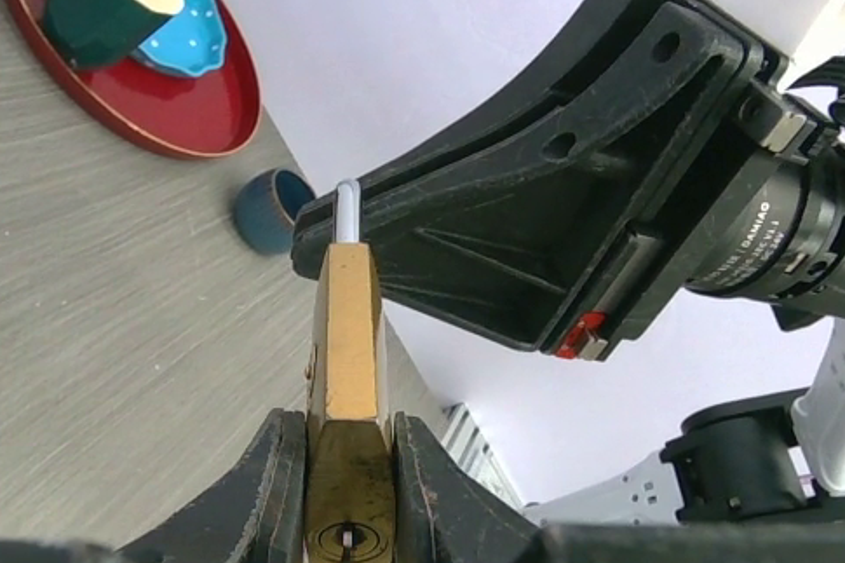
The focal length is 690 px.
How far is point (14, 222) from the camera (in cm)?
51.3
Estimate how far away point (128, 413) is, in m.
0.53
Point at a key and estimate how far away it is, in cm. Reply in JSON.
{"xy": [349, 548], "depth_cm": 12.9}
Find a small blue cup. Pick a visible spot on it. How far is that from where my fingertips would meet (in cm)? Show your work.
Where the fingertips would meet: pixel (350, 422), depth ≈ 14.9 cm
Small blue cup: pixel (274, 210), depth ≈ 69.3 cm
Ahead = object depth − fingertip depth = 69.3 − 14.9 = 54.4 cm
Right of the fingertips ≈ -8.9 cm
Down from the fingertips ≈ -14.8 cm
Distance = √(ahead² + right² + down²) = √(54.4² + (-8.9)² + (-14.8)²) = 57.1 cm
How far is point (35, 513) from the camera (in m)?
0.45
